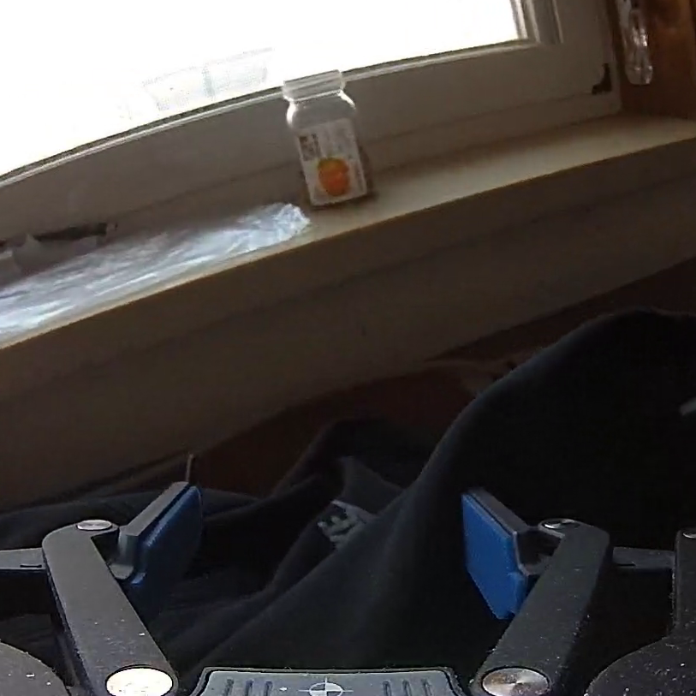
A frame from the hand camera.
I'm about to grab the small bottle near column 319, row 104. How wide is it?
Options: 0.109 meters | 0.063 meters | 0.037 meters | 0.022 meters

0.037 meters

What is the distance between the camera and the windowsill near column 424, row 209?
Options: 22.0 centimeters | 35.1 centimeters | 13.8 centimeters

35.1 centimeters

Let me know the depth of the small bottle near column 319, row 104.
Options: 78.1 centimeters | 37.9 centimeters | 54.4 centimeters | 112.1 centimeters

37.9 centimeters

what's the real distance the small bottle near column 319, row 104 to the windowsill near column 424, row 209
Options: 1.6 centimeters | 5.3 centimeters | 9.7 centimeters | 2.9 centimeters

9.7 centimeters

